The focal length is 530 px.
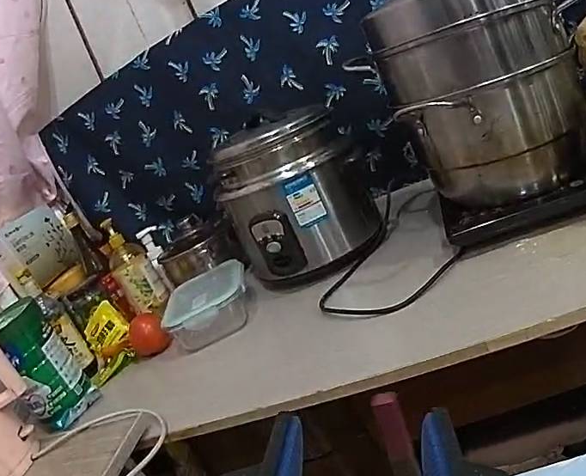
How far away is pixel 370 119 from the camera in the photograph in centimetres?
106.2

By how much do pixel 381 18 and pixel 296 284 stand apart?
1.490ft

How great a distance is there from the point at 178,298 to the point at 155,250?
0.843 ft

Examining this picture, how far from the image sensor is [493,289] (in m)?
0.602

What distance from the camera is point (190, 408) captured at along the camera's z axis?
2.225 feet

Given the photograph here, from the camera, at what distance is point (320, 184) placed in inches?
32.95

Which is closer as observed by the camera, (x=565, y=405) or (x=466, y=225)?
(x=466, y=225)

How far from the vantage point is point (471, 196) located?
2.396 ft

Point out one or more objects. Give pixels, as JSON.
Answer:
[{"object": "dark red chopstick", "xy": [398, 458]}]

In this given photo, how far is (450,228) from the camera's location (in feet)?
2.383

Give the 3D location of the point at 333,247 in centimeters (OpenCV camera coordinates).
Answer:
(6.6, 1.4, 85.9)

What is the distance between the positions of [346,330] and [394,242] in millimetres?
258

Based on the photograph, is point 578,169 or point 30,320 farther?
point 30,320

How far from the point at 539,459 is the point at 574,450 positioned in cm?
8.5

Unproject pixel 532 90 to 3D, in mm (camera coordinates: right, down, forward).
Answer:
(304, -200, 627)

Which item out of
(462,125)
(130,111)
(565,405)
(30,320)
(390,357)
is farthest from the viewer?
(130,111)

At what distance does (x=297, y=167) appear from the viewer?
32.69 inches

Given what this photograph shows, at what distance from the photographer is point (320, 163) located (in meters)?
0.835
